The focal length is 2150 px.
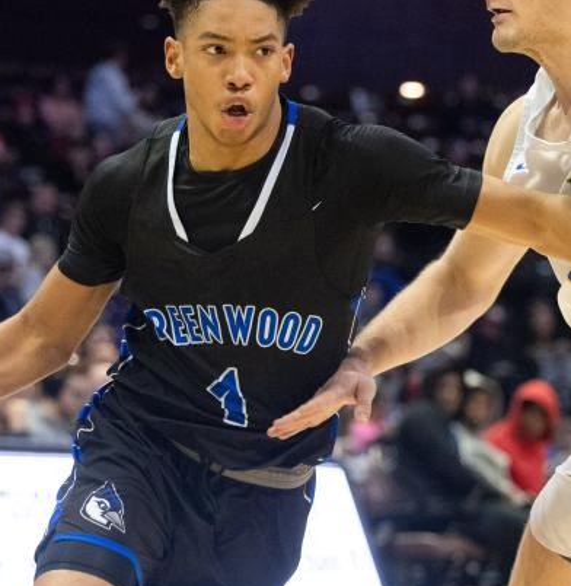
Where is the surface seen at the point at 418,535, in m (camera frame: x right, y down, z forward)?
(0.67, 1.22, 10.83)

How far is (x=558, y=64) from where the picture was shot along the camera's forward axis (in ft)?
13.6

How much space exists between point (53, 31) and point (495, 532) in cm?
1427

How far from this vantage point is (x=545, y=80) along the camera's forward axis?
4.26 meters

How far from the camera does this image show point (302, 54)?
82.4 ft

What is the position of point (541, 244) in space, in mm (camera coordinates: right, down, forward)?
(465, -88, 3927)

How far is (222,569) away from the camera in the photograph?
13.4 feet

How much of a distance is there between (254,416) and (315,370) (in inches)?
5.7

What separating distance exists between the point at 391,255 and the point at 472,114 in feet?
13.5

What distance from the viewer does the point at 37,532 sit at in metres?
8.78

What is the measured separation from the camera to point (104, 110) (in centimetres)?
2029

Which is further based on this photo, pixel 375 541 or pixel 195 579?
pixel 375 541

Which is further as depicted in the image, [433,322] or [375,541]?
[375,541]

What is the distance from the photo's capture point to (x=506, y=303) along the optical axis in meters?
18.6

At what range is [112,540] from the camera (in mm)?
3903

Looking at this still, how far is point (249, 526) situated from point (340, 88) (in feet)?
68.6

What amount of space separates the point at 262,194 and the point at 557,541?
0.87 meters

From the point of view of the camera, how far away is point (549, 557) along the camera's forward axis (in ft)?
13.7

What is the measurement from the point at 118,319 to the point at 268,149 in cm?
939

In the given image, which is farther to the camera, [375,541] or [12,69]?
[12,69]

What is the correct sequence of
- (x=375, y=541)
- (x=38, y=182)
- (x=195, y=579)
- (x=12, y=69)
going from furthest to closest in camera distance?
(x=12, y=69) → (x=38, y=182) → (x=375, y=541) → (x=195, y=579)

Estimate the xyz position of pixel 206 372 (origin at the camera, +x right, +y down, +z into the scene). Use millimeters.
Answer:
(-149, 149, 4051)

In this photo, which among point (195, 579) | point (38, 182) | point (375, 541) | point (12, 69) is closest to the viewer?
point (195, 579)
